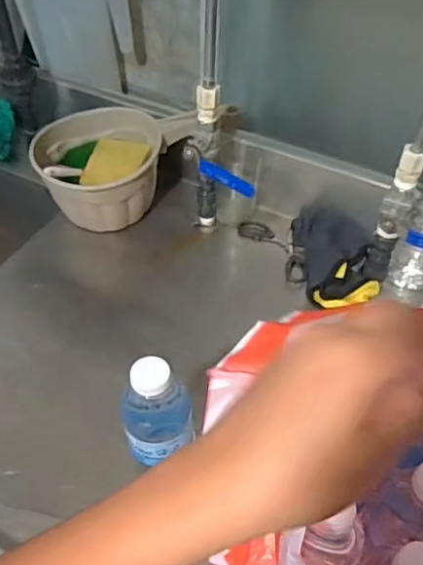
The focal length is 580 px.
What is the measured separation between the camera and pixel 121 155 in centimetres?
83.3

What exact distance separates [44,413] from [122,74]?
1.948 feet

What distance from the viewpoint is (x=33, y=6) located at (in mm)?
850

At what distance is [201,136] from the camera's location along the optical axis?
0.73 meters

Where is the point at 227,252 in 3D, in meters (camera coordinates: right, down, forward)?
(0.021, -0.040, 0.861)

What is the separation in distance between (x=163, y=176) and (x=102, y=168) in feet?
0.30

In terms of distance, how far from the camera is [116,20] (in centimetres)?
89.4

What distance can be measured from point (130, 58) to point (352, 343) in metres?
0.87

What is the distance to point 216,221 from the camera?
33.34 inches

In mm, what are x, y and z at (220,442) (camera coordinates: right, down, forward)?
(3, 68, 237)

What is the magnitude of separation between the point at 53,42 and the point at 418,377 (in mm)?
846

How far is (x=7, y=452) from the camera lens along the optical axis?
2.056 ft

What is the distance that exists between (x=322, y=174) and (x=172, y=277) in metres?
0.25

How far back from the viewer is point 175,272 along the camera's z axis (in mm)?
821

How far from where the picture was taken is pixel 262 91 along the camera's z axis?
2.868ft

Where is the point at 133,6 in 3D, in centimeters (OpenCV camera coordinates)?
(-11.9, -41.0, 91.3)

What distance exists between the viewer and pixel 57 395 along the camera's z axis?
2.262 feet
